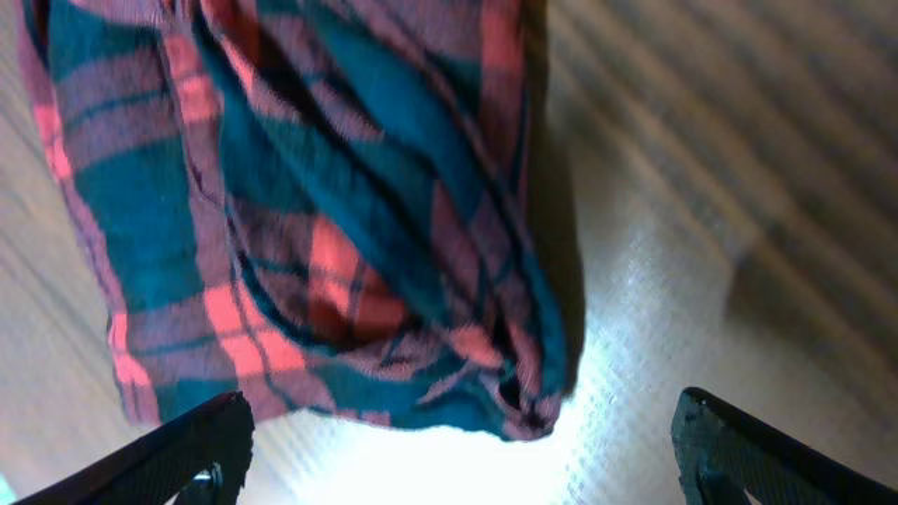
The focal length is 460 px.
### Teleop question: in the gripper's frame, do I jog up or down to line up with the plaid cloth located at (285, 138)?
up

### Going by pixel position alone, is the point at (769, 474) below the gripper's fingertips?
yes

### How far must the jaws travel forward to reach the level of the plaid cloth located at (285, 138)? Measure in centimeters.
4.0

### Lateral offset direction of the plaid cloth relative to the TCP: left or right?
left

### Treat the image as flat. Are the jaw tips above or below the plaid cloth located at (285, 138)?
below

